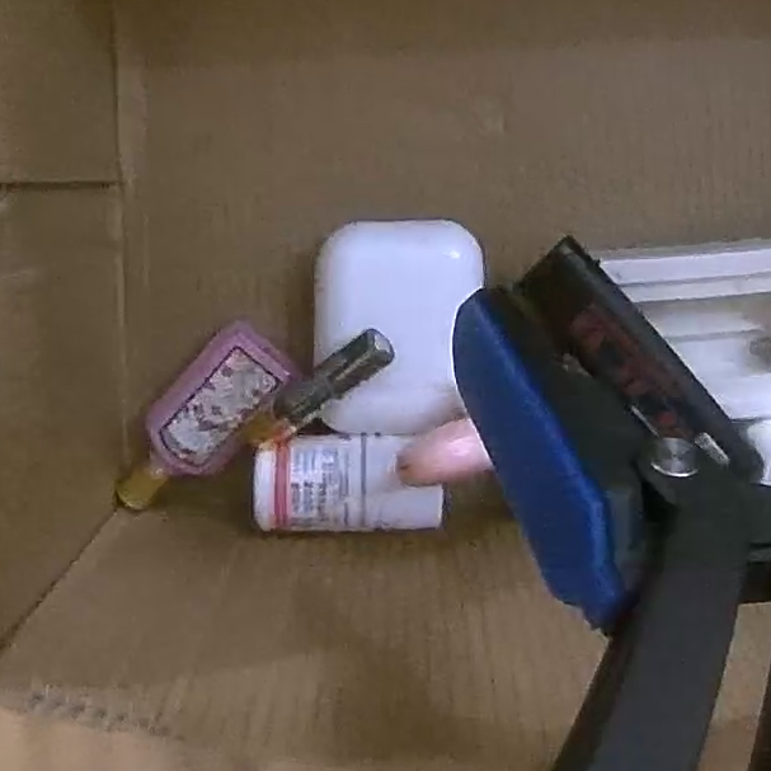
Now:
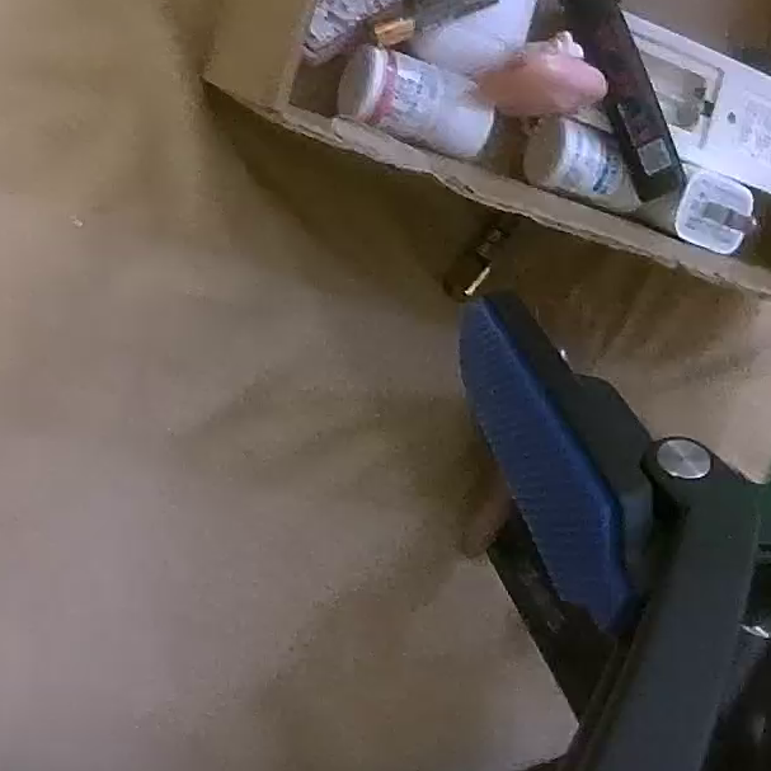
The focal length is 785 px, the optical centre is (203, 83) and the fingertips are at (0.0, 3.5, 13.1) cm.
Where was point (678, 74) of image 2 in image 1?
[737, 302]
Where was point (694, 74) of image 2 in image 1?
[759, 293]
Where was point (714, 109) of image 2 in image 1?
out of view
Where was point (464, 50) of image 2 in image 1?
[384, 411]
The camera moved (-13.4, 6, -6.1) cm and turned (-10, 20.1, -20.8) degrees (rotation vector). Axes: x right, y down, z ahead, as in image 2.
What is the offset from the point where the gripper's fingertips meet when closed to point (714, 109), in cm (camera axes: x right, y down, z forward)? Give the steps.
Same point in image 1: out of view, so can't triangulate
Depth by eye: about 25.7 cm
Right of the camera: about 19.8 cm
Down from the camera: about 1.0 cm
Offset = (right, down, depth) - fingertips = (19.8, 1.0, 25.7) - (0.0, 3.5, 13.1) = (19.8, -2.5, 12.6) cm
Between the fingers? no
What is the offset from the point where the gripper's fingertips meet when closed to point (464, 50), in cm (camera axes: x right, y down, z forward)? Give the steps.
Same point in image 1: (384, 411)
Lens distortion: significant, but it mostly cancels in the depth
With the camera's turn undone = (384, 411) rotated by (10, -20.1, 20.8) degrees = (10, 254)
Parallax in x = 10 - 464 = -454 px
Pixels from centre = 10 - 203 = -193 px
Depth = (focal length * move right - pixels from centre * move ahead) / parallax = (785 * (-13.4) - (-193) * (-6.1)) / (-454) = (-10519 - 1177.3) / (-454) = -11696.3 / (-454) = 25.8 cm
Right of the camera: about 8.9 cm
Down from the camera: about -1.1 cm
Offset = (right, down, depth) - fingertips = (8.9, -1.1, 25.8) - (0.0, 3.5, 13.1) = (8.9, -4.6, 12.7) cm
Between the fingers? no
